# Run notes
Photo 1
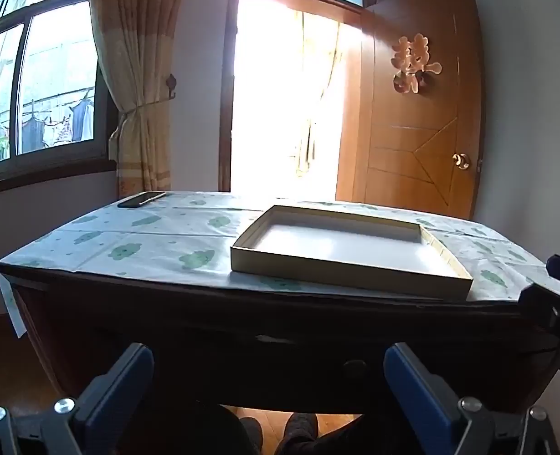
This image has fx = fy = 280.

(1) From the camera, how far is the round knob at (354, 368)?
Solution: 28.7 cm.
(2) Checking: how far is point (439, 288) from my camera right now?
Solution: Maybe 28.6 cm.
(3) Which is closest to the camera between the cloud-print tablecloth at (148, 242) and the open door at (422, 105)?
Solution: That's the cloud-print tablecloth.
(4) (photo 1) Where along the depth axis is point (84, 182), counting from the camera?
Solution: Depth: 108.6 cm.
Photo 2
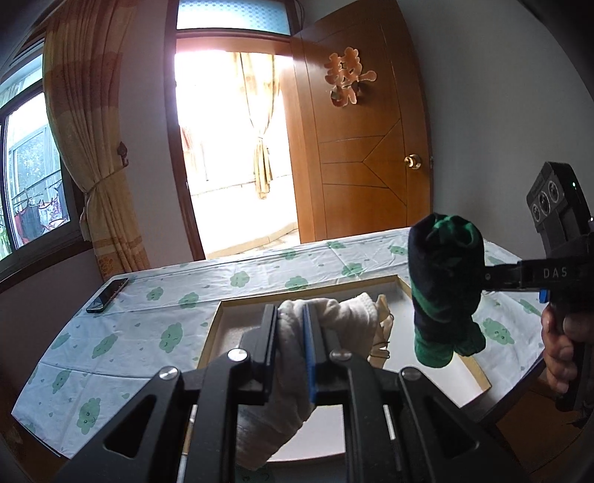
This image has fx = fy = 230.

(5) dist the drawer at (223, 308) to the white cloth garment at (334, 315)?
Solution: Looks like 28.0 cm.
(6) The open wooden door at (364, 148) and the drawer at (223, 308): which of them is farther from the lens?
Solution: The open wooden door is the more distant one.
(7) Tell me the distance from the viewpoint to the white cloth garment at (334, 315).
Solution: 12.3 cm, roughly.
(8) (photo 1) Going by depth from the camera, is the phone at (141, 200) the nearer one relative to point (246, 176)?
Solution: yes
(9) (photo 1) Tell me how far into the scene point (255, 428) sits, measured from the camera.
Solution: Around 73.1 cm.
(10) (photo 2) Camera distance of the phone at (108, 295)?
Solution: That's 45.8 cm.
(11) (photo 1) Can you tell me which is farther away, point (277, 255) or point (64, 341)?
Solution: That would be point (64, 341).
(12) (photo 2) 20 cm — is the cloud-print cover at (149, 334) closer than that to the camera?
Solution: no
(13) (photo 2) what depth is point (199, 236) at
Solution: Somewhere near 115.4 cm.
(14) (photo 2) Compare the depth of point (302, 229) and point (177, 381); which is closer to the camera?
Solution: Should be point (177, 381).
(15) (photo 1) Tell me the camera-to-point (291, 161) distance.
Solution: Point (291, 161) sits about 322.7 cm away.
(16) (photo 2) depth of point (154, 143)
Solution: Approximately 86.5 cm.
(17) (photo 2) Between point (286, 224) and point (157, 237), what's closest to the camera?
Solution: Point (157, 237) is closer.
